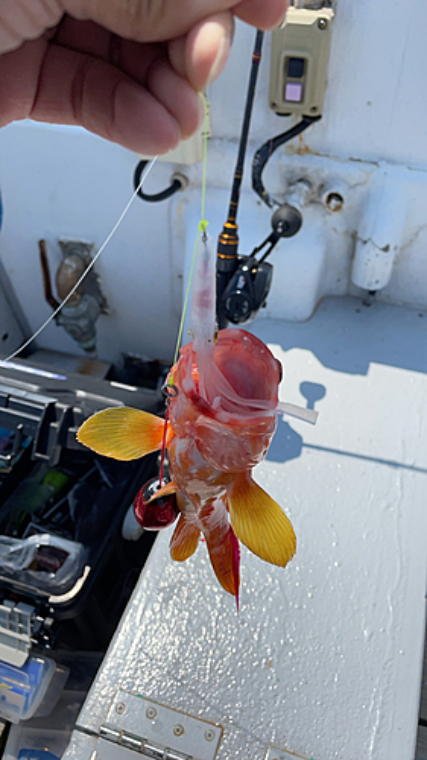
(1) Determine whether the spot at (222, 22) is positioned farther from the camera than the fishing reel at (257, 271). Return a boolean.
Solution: false
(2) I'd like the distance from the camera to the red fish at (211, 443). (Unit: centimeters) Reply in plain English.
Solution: Looks like 47.2 cm.
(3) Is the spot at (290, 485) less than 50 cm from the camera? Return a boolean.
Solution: false
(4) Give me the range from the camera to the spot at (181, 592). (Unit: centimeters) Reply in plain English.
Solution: 69.8 cm or so.
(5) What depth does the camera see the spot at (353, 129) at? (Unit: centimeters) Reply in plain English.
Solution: Around 90.0 cm.
